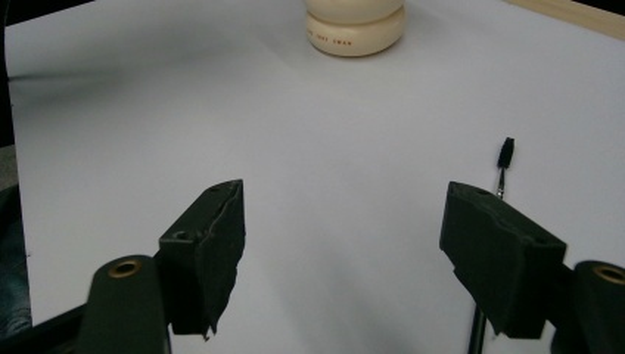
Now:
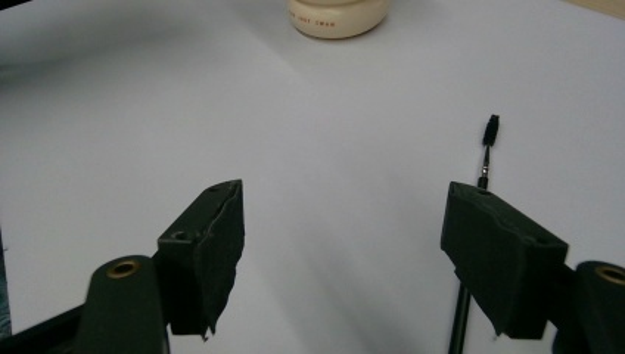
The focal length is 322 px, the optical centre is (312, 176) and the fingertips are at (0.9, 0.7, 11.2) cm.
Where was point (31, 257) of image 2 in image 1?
[47, 259]
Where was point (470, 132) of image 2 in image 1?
[485, 153]
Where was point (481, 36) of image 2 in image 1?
[495, 58]
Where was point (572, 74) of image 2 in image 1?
[588, 98]
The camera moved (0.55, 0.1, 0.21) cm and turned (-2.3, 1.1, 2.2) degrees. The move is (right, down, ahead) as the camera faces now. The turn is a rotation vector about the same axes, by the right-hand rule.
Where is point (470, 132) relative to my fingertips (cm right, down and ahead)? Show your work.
In image 1: (485, 153)
Lens distortion: small
Without the rotation = (485, 153) rotated by (2.3, -1.1, -2.2) degrees = (477, 134)
Disparity in x = 477 - 470 = 7 px, too small to triangulate
Depth by eye: about 22.1 cm
Right of the camera: about 11.0 cm
Down from the camera: about -3.1 cm
From the fingertips = (right, down, depth) - fingertips = (11.0, -3.1, 22.1) - (0.9, 0.7, 11.2) = (10.1, -3.8, 10.9) cm
Is that point where the fingertips would close? no
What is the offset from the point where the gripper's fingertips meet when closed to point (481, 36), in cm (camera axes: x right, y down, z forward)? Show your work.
In image 1: (495, 58)
Lens distortion: small
Without the rotation = (495, 58) rotated by (2.3, -1.1, -2.2) degrees = (485, 38)
Disparity in x = 485 - 481 = 4 px, too small to triangulate
Depth by eye: about 28.7 cm
Right of the camera: about 15.3 cm
Down from the camera: about -12.7 cm
From the fingertips = (right, down, depth) - fingertips = (15.3, -12.7, 28.7) - (0.9, 0.7, 11.2) = (14.4, -13.4, 17.5) cm
Is that point where the fingertips would close? no
